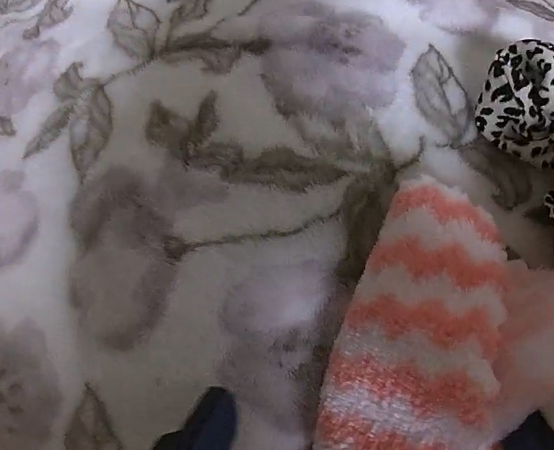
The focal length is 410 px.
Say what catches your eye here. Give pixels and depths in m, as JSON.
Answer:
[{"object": "fluffy coral-and-white striped sock", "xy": [406, 414], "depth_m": 0.089}]

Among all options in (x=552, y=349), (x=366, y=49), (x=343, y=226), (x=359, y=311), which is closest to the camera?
(x=552, y=349)

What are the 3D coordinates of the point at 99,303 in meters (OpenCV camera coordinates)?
(-0.064, 0.025, 0.135)

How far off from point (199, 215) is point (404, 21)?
0.13 meters

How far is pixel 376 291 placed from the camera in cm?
10.8

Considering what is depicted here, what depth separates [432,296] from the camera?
97 millimetres

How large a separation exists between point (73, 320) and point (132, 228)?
0.130ft

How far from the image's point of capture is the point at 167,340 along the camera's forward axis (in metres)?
0.13

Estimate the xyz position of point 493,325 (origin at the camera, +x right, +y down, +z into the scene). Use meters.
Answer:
(0.053, 0.024, 0.089)

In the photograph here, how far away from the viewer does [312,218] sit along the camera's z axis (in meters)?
0.14

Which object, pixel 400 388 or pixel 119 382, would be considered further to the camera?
pixel 119 382

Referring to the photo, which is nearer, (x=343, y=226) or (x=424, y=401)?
(x=424, y=401)

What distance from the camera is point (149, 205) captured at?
0.14 m

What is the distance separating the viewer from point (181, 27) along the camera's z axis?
0.17m

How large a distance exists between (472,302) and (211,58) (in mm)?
140

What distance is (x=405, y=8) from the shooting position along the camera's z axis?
16.9 centimetres

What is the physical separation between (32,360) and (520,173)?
0.673 ft

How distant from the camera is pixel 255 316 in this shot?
0.13m
